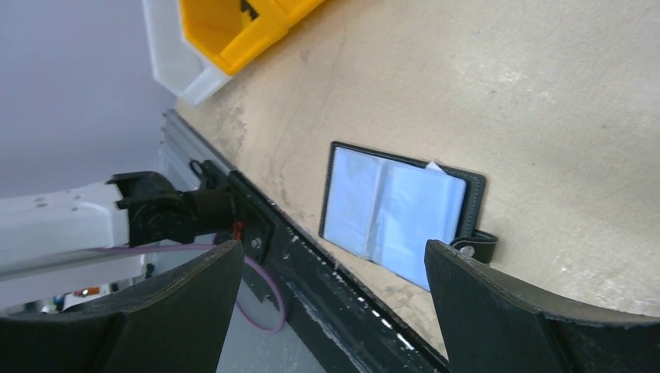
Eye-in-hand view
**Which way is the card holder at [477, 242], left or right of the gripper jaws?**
right

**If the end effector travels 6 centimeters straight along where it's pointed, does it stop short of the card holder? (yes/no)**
No.

